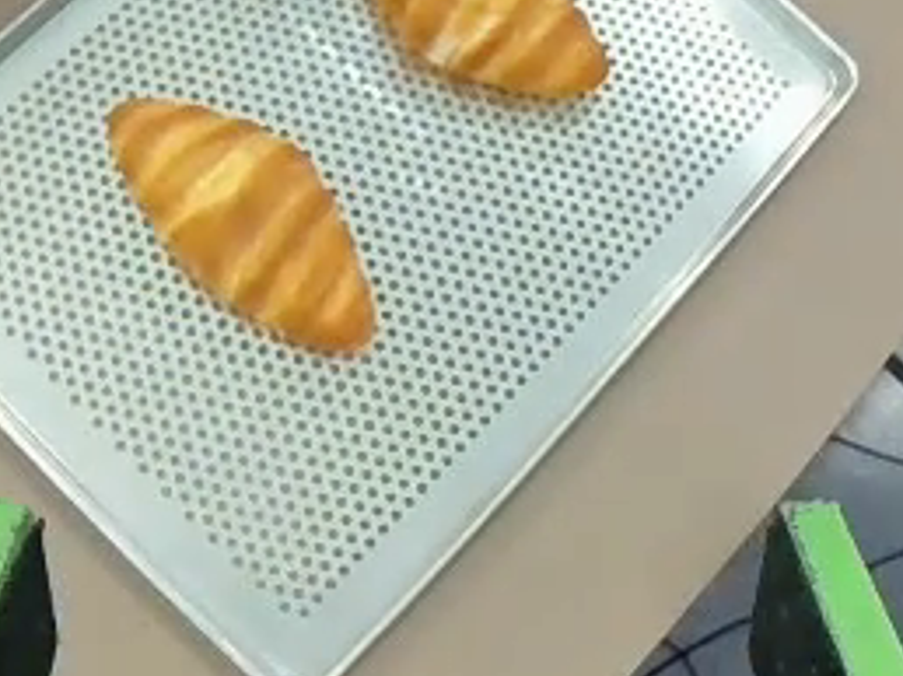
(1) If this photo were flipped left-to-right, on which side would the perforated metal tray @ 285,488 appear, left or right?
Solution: Right.
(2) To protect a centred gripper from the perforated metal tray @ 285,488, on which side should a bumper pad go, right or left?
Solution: Left.
